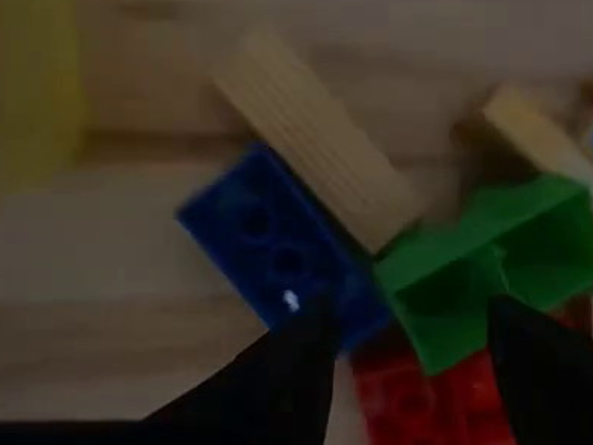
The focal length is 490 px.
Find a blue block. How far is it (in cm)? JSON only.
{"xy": [255, 223], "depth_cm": 14.7}
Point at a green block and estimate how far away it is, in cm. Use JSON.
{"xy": [523, 248], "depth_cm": 15.6}
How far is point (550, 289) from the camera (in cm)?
14.5
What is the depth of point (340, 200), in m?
0.156
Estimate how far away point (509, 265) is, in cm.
15.5
